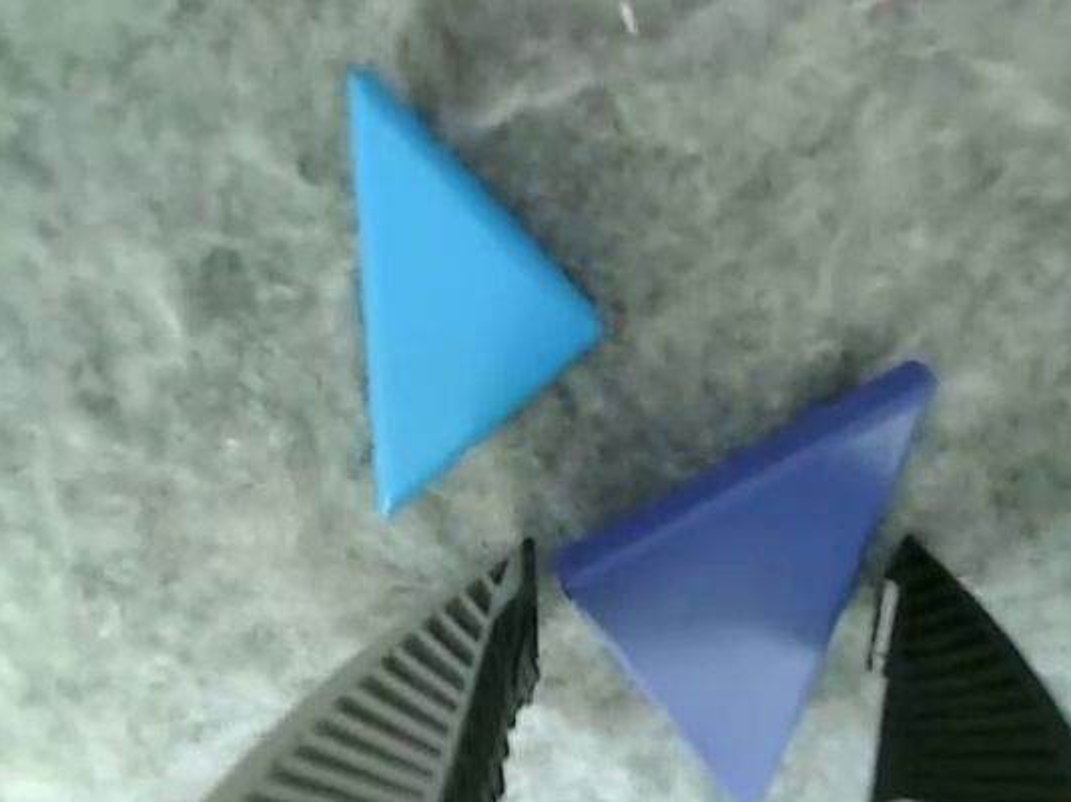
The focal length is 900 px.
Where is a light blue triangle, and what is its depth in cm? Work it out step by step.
Location: (472, 317)
Opposite edges: (361, 292), (565, 278)
Span in the image = √((565 − 361)² + (292 − 278)²) = 204 px
Actual span ≈ 2.1 cm
Depth = focal length × actual span ÷ span in the image = 900 × 2.1 ÷ 204 = 9.3 cm
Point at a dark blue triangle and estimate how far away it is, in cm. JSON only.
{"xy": [719, 590], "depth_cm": 11.0}
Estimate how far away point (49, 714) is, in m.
0.125
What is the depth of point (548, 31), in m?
0.093
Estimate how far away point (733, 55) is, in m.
0.094
